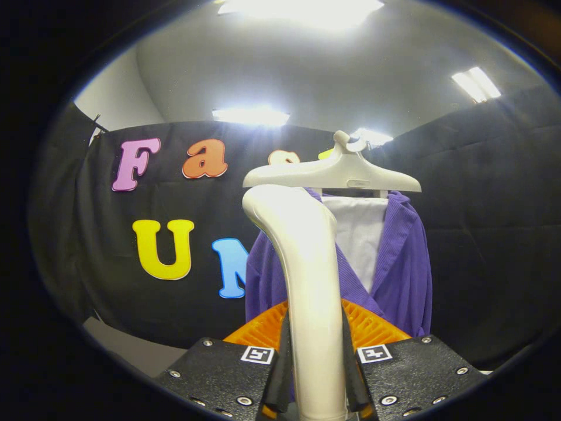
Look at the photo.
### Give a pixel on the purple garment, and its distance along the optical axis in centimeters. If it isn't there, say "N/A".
[403, 269], 27.8 centimetres

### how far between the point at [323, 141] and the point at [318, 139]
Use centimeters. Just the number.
3.4

